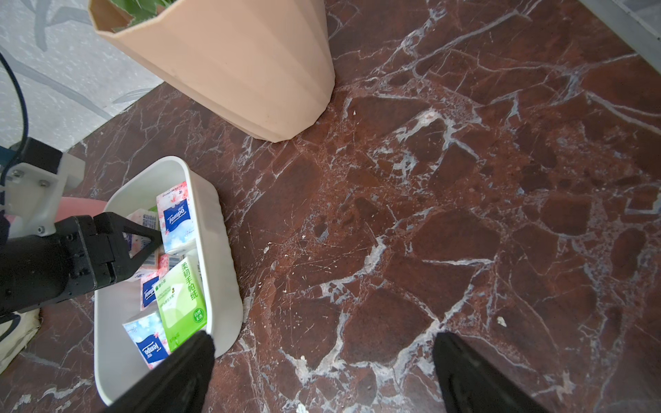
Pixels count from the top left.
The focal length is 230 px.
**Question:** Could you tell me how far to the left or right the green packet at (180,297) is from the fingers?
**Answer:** My estimate is 15.0 cm left.

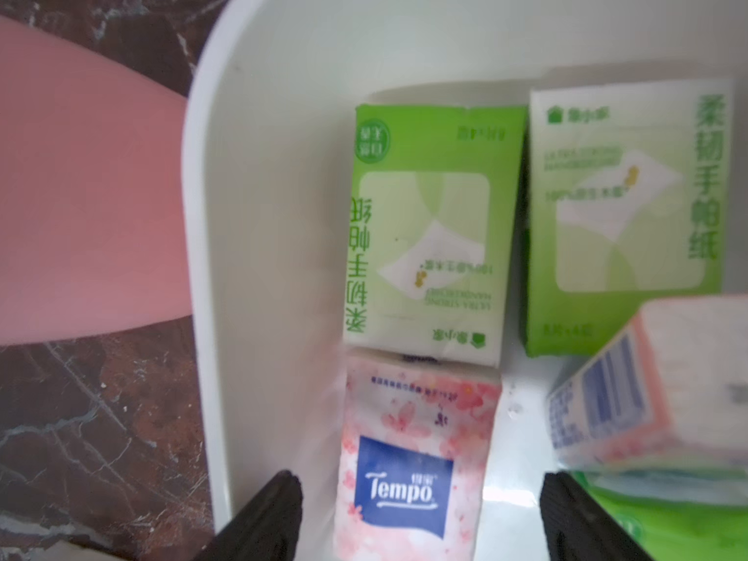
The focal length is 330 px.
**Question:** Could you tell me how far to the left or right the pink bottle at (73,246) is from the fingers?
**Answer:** My estimate is 8.0 cm left.

